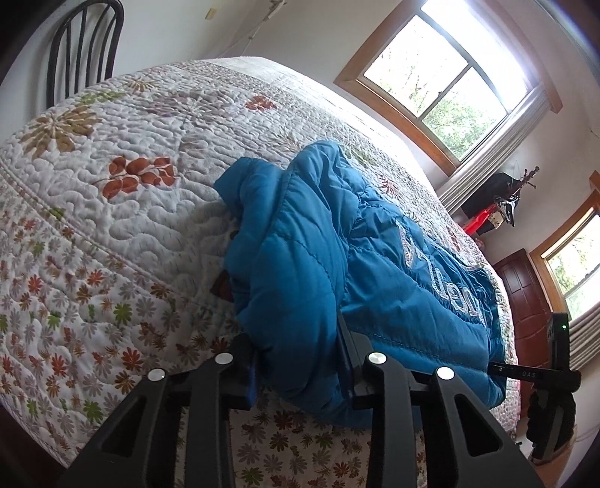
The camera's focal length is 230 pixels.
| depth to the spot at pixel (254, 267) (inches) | 4.0 |
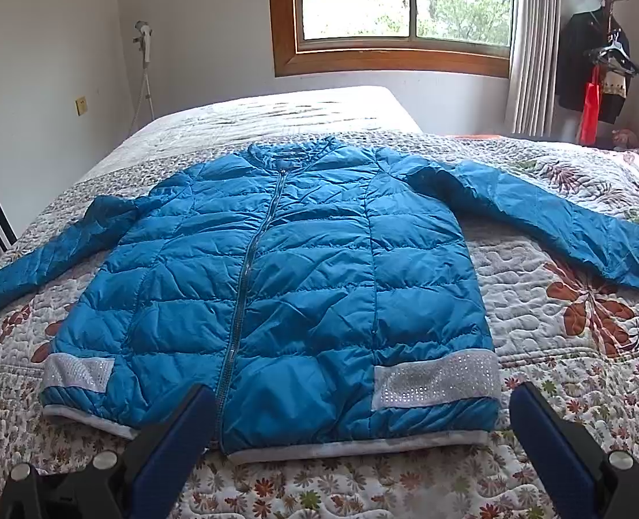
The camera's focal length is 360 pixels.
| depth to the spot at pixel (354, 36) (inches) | 69.6 |
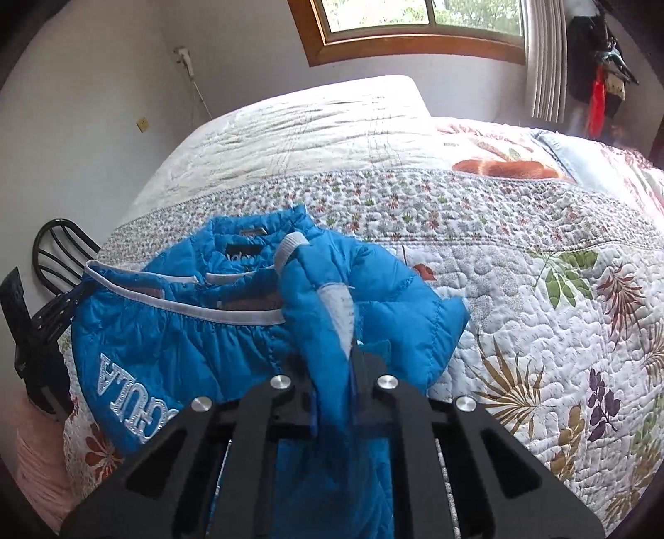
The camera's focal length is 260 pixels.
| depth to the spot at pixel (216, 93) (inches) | 52.2 |
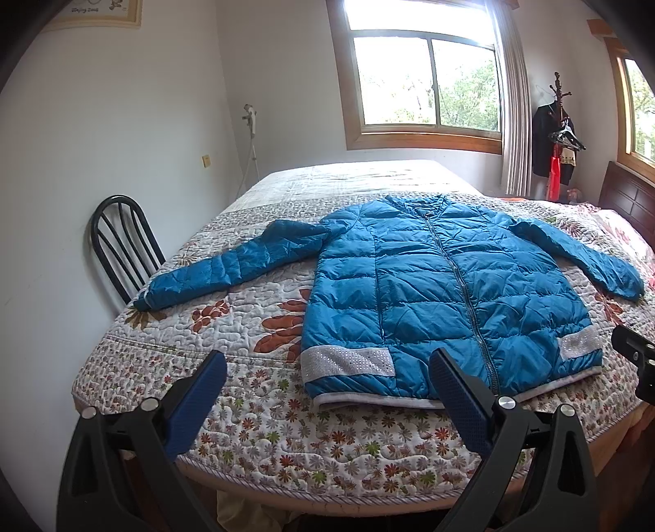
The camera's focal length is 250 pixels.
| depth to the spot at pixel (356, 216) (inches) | 22.5 |
